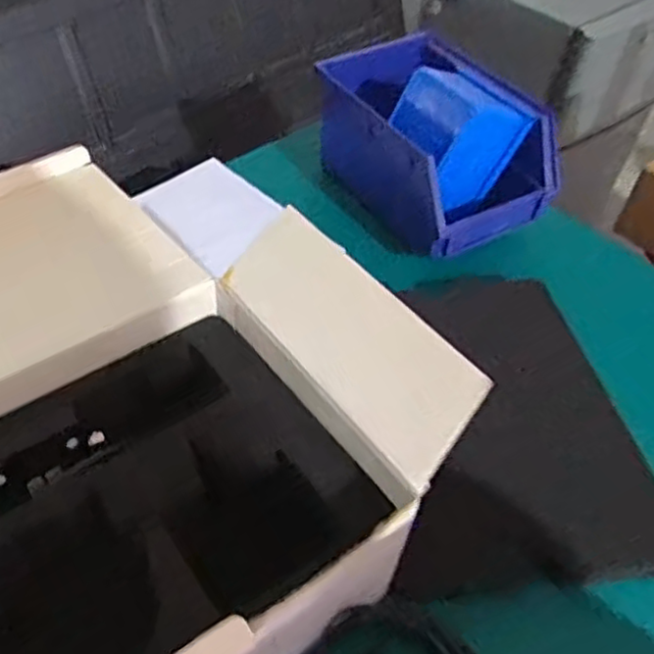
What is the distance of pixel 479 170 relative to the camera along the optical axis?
669mm

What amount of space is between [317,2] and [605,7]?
0.470 meters

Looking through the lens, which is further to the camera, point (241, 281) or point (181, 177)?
point (181, 177)

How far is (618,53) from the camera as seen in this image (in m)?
1.124

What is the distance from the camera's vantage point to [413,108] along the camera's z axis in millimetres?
670

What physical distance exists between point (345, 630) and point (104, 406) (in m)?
0.205

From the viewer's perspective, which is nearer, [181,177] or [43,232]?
[43,232]

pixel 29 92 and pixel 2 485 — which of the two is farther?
pixel 29 92

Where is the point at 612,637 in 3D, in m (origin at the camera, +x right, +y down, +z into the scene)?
(0.177, 0.197, 0.459)

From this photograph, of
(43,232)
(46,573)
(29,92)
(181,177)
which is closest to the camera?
(46,573)

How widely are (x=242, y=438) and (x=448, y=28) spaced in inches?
41.76

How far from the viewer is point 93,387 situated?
42.7cm

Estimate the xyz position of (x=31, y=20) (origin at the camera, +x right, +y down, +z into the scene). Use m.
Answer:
(-0.379, -0.393, 0.840)

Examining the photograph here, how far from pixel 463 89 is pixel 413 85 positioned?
0.048 meters

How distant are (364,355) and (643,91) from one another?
3.316 ft

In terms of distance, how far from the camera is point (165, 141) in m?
0.991

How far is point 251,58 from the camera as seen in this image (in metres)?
1.044

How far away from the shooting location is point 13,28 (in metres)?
0.829

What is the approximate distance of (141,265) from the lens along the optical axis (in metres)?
0.484

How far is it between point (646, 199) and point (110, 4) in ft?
2.286

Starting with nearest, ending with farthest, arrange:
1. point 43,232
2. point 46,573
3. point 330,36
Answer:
point 46,573
point 43,232
point 330,36

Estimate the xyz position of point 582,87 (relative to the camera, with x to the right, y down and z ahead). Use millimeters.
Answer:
(390, -373, 1152)

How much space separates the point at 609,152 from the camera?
131.4 centimetres
